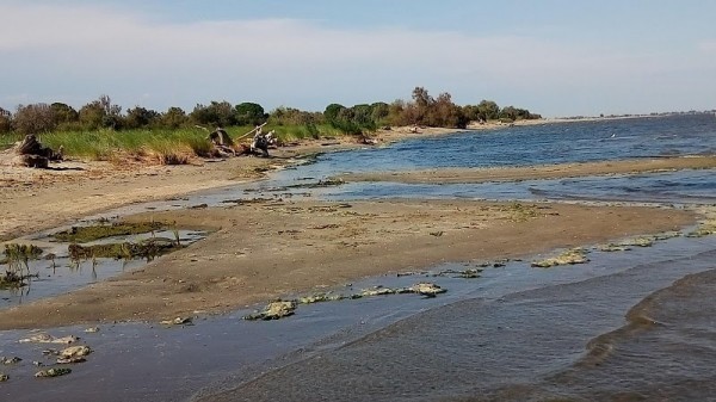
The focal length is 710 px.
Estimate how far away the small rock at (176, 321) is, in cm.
728.5
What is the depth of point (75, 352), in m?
6.305
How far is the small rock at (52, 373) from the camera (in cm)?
577.3
